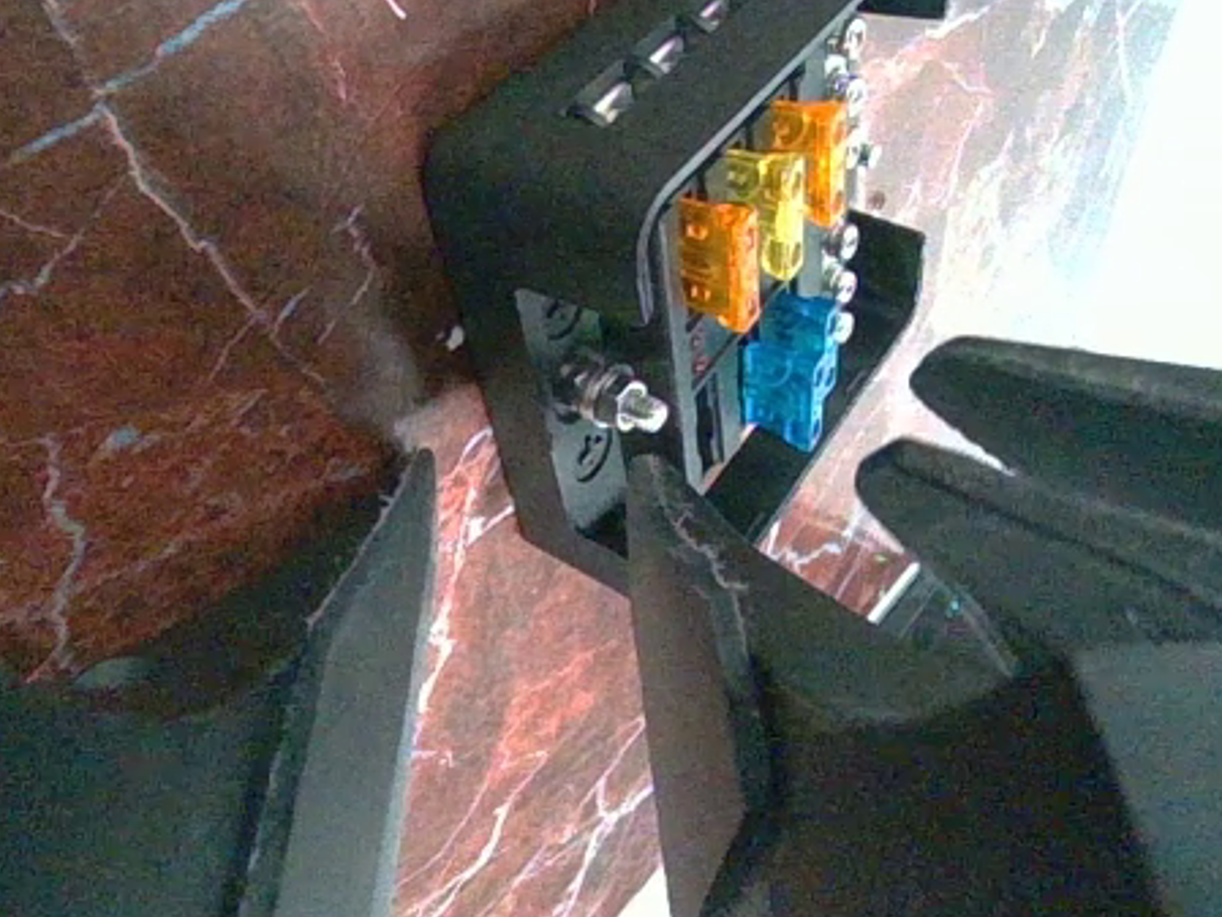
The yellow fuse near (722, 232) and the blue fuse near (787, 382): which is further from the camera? the blue fuse
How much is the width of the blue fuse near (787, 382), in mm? 12 mm
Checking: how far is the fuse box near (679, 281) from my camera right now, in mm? 141 mm
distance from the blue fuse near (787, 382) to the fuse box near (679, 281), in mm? 38 mm
